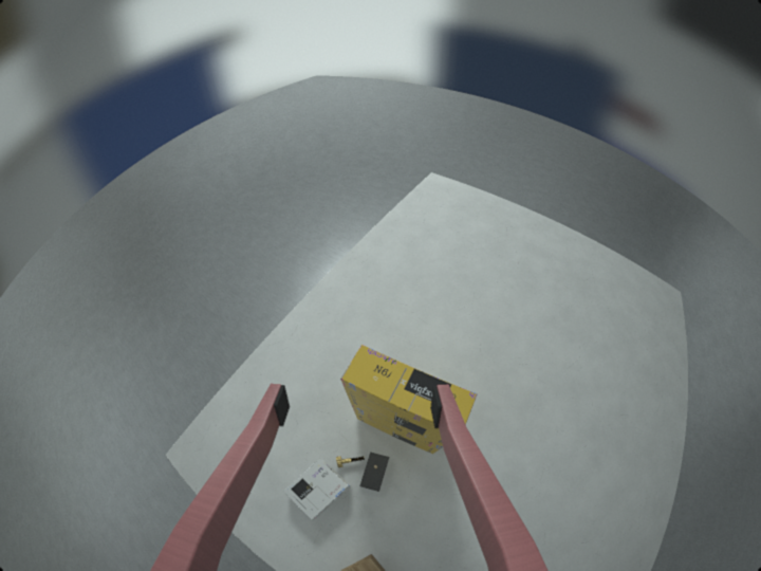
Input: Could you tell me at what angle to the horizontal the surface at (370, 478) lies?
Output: 0 deg
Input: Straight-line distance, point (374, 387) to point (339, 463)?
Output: 20.7 cm
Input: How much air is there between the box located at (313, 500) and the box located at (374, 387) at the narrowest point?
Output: 9.1 cm
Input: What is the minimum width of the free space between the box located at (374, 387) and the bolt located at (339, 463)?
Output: 5.2 cm
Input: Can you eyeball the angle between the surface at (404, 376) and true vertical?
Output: 90 deg
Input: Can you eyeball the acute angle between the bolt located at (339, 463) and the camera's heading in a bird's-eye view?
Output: 79 deg
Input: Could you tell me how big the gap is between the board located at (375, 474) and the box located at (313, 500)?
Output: 1.4 cm
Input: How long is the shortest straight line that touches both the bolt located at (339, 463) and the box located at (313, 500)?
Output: 0.8 cm
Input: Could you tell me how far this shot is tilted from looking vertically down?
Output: 38 deg
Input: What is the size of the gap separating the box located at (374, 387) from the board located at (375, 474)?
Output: 3.5 cm
